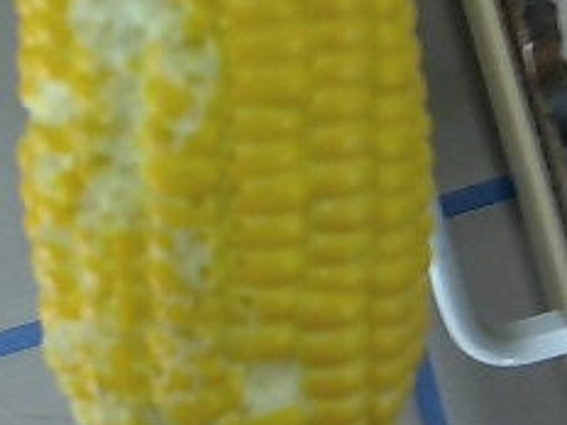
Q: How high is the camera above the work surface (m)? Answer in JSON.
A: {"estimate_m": 0.435}
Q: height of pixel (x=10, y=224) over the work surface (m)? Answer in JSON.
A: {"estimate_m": 0.000}
